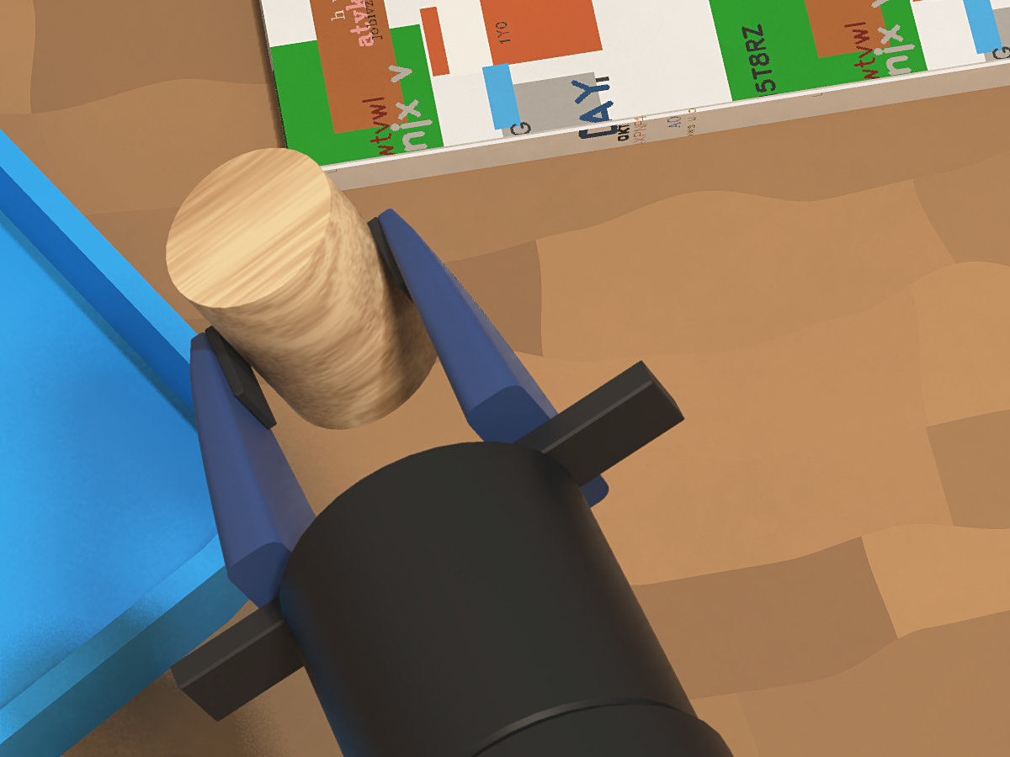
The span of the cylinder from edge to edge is 3 cm.
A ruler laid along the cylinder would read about 6 cm.
